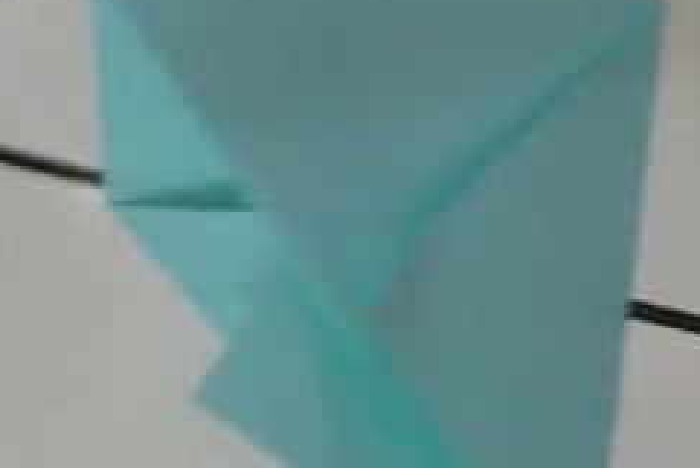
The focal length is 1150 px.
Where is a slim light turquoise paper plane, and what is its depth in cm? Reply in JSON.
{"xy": [376, 1], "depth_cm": 22.0}
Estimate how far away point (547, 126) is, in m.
0.231
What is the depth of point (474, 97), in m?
0.226
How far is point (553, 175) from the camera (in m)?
0.229
